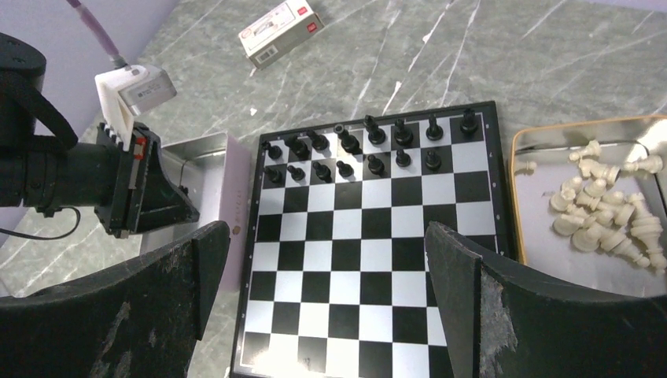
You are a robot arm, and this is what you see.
What is the lateral distance, with direction, from the gripper tips to the small white box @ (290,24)? -> 0.064 metres to the left
How far do I shift left or right to line up with the pawn @ (295,171)? -> 0.046 metres to the left
Going 0.5 metres along the direction the fingers point: short of the small white box still? Reply YES or NO. -> NO
how much left or right till im lined up with the tan tray @ (631,138) -> 0.265 metres to the right
